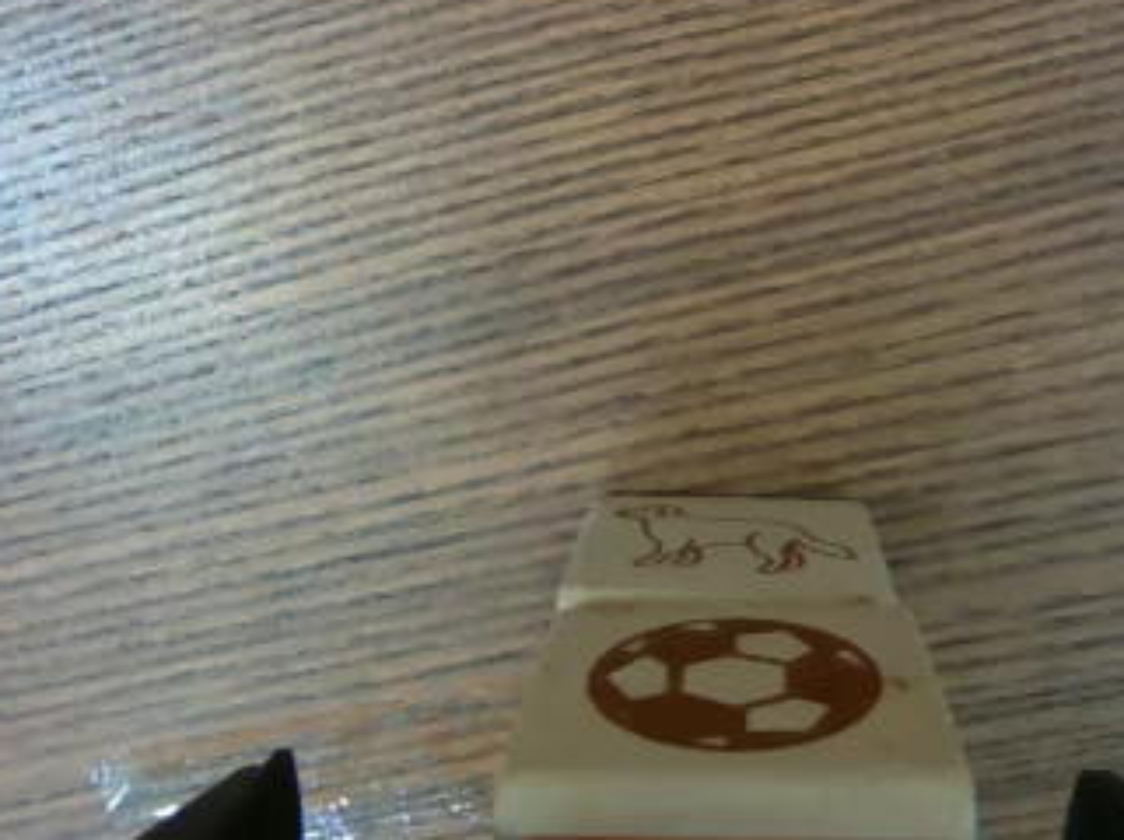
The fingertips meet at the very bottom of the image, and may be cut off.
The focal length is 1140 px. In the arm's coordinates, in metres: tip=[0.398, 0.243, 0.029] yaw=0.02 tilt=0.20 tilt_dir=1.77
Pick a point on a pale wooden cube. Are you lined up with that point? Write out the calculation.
Pale wooden cube: pixel (670, 547)
Spot straight below the gripper: (691, 623)
Offset right in the image ≈ -0.002 m
Offset up in the image ≈ 0.016 m
Image right, in the arm's axes = (cos(yaw), sin(yaw)) = (cos(0.02), sin(0.02)) = (1.000, 0.020)
Image up, in the arm's axes = (-sin(yaw), cos(yaw)) = (-0.020, 1.000)
Move = offset right × image right + offset up × image up = -0.002 × (1.000, 0.020) + 0.016 × (-0.020, 1.000) = (-0.002, 0.016) m
Goal = tip + move = (0.398, 0.243) + (-0.002, 0.016) = (0.396, 0.259) m
Distance to move = √((-0.002)² + 0.016²) = 0.016 m
Lined up (within 0.02 m)? 0.016 < 0.02, so yes
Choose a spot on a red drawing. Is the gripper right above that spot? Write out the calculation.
Red drawing: pixel (709, 684)
Spot straight below the gripper: (691, 623)
Offset right in the image ≈ 0.002 m
Offset up in the image ≈ 0.017 m, ignoring height (the point only appears below the landing spot because of the viewpoint)
Image right, in the arm's axes = (cos(yaw), sin(yaw)) = (cos(0.02), sin(0.02)) = (1.000, 0.020)
Image up, in the arm's axes = (-sin(yaw), cos(yaw)) = (-0.020, 1.000)
Move = offset right × image right + offset up × image up = 0.002 × (1.000, 0.020) + 0.017 × (-0.020, 1.000) = (0.002, 0.017) m
Goal = tip + move = (0.398, 0.243) + (0.002, 0.017) = (0.400, 0.260) m
Distance to move = √(0.002² + 0.017²) = 0.017 m
Lined up (within 0.02 m)? 0.017 < 0.02, so yes
